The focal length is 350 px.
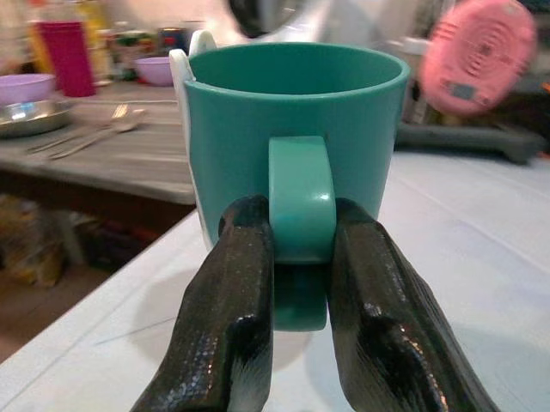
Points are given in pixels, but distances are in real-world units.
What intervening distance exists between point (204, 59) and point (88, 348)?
0.167 meters

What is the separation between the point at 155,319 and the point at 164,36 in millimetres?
995

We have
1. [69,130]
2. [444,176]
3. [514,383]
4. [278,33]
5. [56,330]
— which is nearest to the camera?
[514,383]

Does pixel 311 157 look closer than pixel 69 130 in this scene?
Yes

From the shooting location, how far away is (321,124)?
9.5cm

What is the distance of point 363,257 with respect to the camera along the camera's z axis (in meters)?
0.066

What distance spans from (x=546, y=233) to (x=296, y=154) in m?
0.307

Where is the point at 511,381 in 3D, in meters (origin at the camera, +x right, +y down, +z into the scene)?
(0.119, 0.091, 0.175)

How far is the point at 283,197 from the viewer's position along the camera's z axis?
7.9 centimetres

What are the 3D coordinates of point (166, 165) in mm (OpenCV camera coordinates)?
(-138, -46, 438)

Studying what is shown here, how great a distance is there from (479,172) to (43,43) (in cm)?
93.8

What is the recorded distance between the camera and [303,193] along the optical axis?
0.260 ft

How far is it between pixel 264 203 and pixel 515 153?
1.462 feet

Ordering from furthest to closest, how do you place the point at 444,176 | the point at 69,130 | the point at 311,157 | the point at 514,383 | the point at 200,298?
the point at 69,130 > the point at 444,176 > the point at 514,383 > the point at 311,157 > the point at 200,298

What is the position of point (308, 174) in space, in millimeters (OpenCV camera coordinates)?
(8, -6, 84)

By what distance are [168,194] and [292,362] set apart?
25.3 cm

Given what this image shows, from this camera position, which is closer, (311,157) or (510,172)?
(311,157)

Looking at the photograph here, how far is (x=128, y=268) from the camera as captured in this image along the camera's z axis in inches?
10.00

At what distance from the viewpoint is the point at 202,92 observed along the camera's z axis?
10.0 cm

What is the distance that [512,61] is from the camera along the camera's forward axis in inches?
18.03

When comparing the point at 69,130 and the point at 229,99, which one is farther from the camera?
the point at 69,130

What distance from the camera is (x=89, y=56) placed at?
2.752 ft

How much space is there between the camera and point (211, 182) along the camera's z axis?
0.120m
